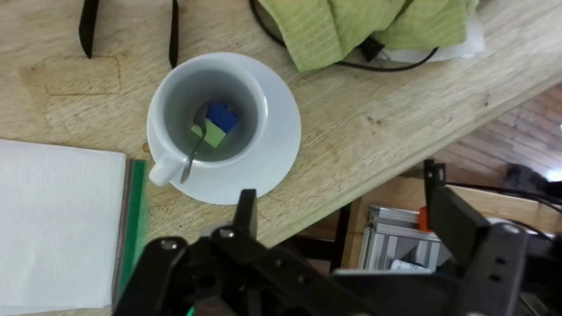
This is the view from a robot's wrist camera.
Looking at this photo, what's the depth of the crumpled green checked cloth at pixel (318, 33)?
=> Depth: 36.2 centimeters.
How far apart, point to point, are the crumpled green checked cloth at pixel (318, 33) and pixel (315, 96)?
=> Just about 7.7 centimeters.
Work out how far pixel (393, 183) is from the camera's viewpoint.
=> It's roughly 49.6 centimeters from the lens.
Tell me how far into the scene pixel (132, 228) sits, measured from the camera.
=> Around 36.2 centimeters.
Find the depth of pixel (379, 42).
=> I'd say 40.4 centimeters.
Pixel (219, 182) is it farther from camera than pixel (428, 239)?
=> No.
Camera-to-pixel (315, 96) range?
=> I'd estimate 40.8 centimeters.
